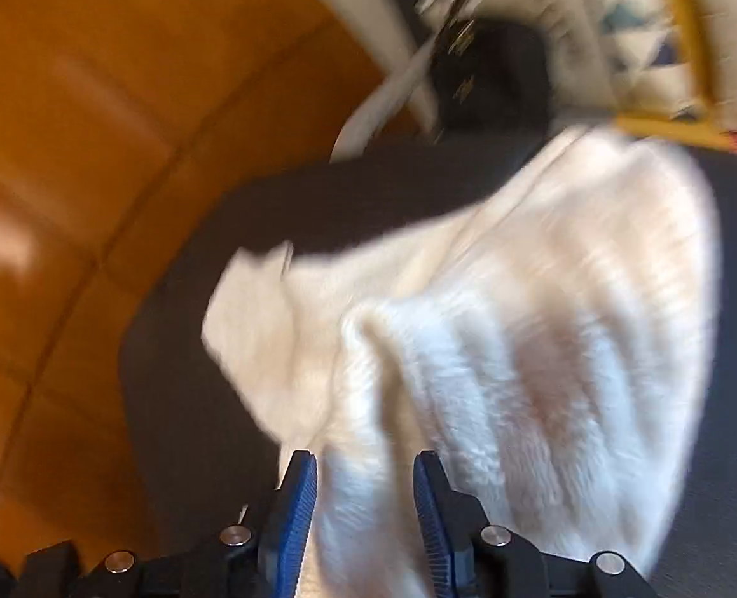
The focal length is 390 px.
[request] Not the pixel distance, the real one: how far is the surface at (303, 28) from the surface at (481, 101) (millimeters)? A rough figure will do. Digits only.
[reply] 831
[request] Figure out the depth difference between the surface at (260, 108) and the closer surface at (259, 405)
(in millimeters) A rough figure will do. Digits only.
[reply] 719
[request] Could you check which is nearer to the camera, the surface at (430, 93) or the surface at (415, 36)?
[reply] surface at (430, 93)
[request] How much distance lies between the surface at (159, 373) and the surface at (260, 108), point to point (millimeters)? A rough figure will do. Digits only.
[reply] 850
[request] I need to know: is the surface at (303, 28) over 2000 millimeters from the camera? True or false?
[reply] False.
